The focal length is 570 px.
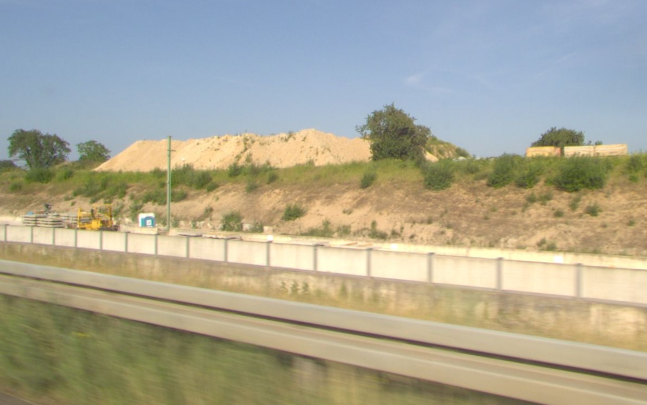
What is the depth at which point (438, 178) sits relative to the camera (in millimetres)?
49939

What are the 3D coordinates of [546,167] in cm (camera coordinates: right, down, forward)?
(1927, -288, 4694)

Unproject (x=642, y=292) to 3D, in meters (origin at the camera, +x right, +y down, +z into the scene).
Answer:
(8.90, 2.44, 15.01)

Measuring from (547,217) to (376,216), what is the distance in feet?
49.7

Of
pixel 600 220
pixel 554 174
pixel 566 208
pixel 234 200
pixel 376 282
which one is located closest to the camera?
pixel 376 282

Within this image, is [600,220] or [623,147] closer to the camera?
[600,220]

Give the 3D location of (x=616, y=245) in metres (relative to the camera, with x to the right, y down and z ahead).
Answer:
(18.89, 2.73, 34.67)

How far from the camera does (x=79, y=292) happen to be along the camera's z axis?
5111mm

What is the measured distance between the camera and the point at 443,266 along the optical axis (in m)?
18.9

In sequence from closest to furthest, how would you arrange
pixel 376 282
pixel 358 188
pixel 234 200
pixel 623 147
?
1. pixel 376 282
2. pixel 623 147
3. pixel 358 188
4. pixel 234 200

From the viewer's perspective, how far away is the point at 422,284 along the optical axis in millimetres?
19430

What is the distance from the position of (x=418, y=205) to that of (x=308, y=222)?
37.0ft

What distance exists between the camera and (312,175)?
212 feet

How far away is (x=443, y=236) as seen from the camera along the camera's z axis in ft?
139

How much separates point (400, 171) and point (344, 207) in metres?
7.09

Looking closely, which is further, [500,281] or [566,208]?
[566,208]

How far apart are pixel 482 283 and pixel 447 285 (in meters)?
1.27

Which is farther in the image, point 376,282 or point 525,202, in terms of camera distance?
point 525,202

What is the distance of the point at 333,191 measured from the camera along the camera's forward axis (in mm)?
58081

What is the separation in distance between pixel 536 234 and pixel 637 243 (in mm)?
6756

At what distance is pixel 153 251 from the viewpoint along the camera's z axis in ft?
94.3

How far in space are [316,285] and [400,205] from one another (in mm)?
30242

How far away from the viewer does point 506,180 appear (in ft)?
154
